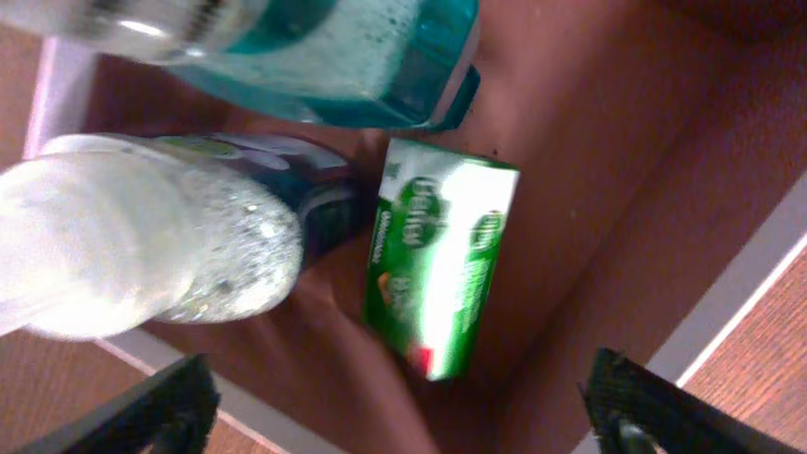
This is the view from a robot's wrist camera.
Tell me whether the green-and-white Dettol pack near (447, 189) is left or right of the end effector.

The answer is right.

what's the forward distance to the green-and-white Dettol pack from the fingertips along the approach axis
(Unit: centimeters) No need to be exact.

I'd say 7 centimetres.

